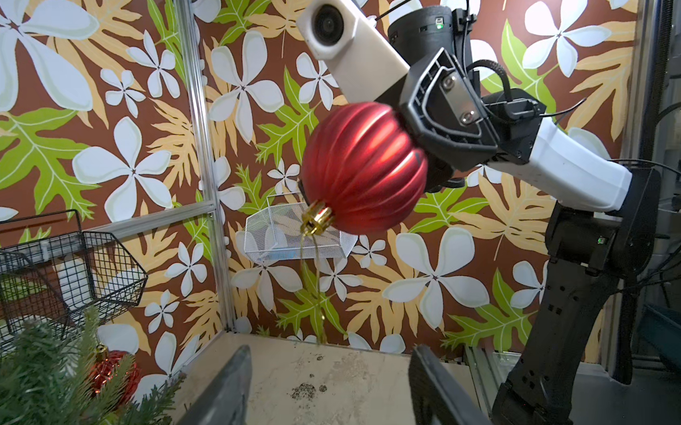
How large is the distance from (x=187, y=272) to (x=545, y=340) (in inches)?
32.04

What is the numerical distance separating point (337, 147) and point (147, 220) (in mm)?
677

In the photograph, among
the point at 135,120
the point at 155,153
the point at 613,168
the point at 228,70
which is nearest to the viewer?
the point at 613,168

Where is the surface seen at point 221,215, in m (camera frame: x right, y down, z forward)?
(-0.384, 0.009, 0.851)

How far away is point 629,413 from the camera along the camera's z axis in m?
0.533

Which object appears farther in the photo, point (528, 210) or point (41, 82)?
point (528, 210)

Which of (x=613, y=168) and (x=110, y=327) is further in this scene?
(x=110, y=327)

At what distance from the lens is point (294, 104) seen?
27.99 inches

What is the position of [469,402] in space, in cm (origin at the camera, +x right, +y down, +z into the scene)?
(3.3, 4.5, 7.0)

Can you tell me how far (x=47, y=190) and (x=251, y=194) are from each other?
430mm

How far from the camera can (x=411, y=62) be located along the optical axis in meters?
0.239

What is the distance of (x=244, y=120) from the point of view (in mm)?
765

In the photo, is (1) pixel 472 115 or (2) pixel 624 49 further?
(2) pixel 624 49

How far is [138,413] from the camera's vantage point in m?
0.068

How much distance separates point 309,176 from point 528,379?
469 millimetres

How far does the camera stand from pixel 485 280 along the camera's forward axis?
67.6 cm

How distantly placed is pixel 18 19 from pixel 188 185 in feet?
1.376

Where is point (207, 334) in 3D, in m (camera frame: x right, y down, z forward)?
(-0.417, 0.356, 0.830)

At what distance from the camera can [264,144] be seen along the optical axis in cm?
76.2

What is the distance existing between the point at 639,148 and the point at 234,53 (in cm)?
93.0

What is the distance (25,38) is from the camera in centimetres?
42.5

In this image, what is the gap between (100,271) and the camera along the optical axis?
526 millimetres

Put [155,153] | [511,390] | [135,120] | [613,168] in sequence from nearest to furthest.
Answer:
[613,168], [511,390], [135,120], [155,153]
